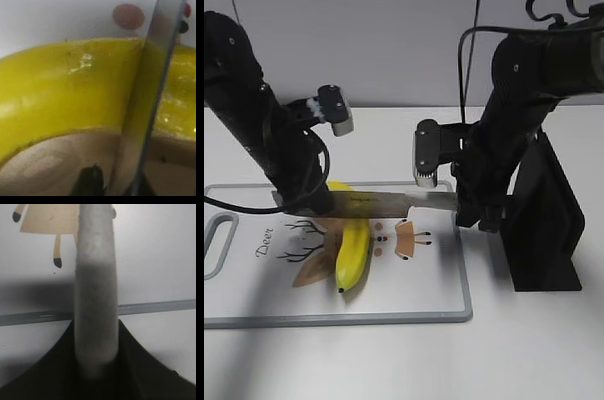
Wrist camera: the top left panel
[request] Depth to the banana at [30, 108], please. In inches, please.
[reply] about 4.6 inches
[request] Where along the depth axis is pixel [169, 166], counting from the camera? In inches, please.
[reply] about 6.0 inches
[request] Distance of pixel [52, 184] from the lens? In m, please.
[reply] about 0.149 meters
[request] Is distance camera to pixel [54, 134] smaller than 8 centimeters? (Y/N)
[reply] N
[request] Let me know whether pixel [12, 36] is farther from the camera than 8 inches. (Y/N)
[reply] N
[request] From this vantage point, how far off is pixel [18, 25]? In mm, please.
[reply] about 149 millimeters
